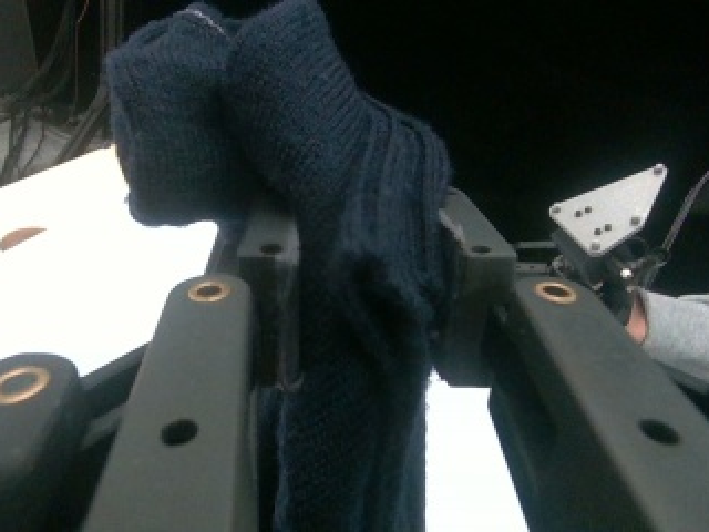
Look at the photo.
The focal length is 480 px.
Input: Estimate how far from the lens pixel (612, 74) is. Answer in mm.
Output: roughly 1061 millimetres
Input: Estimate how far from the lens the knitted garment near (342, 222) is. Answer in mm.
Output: roughly 93 millimetres
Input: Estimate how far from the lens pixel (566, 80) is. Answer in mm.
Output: roughly 1093 millimetres
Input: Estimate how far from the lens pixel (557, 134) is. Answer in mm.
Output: roughly 1149 millimetres
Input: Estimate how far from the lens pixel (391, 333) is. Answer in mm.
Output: roughly 91 millimetres
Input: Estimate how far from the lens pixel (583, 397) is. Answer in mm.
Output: roughly 60 millimetres
